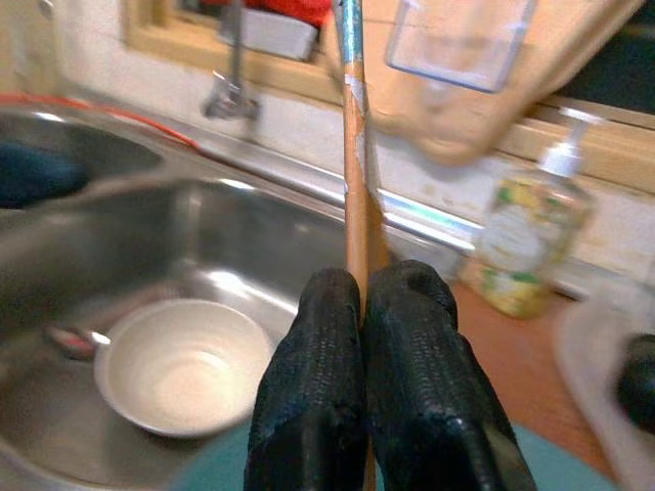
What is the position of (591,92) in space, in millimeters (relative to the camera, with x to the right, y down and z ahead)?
(291, -165, 449)

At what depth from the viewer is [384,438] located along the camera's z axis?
61 millimetres

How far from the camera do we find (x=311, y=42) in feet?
1.944

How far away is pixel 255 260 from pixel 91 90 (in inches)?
21.45

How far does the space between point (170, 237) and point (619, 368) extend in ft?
1.625

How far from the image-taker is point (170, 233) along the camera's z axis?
544 mm

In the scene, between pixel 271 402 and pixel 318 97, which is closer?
pixel 271 402

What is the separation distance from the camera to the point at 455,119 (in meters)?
0.464

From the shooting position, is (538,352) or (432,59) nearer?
(538,352)

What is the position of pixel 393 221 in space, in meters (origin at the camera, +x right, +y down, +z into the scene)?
(0.083, -0.026, 0.511)

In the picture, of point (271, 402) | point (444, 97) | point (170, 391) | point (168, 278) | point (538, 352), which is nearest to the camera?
point (271, 402)

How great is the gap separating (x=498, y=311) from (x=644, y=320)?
126 millimetres

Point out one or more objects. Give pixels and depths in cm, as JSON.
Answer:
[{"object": "chopsticks", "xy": [353, 154], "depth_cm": 10.3}, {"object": "spoon", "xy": [71, 343], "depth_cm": 44.4}, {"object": "white bowl", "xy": [184, 377], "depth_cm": 42.9}]

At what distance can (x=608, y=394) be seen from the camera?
0.271 metres

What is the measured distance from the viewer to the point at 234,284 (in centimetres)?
57.1

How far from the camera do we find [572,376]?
28.8 centimetres

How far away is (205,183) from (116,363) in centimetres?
24.9

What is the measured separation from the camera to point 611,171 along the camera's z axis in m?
0.426
